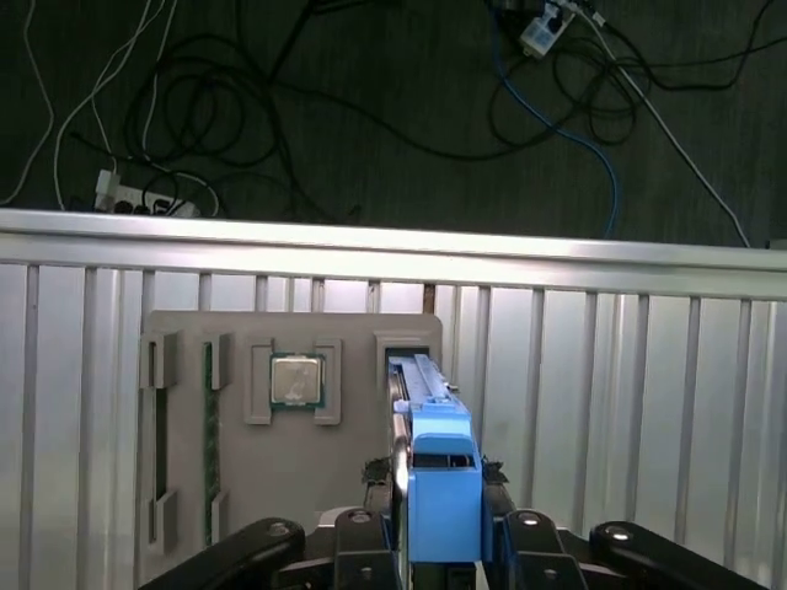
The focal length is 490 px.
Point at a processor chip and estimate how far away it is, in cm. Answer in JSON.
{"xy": [295, 380], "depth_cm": 32.9}
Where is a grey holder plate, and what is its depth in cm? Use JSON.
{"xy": [333, 492], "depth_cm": 34.4}
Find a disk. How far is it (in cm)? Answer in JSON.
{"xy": [442, 492], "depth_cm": 13.1}
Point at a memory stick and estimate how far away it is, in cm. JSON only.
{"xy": [209, 424], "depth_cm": 32.2}
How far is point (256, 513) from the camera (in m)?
0.342
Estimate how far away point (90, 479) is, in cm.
34.3
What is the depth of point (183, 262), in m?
0.344
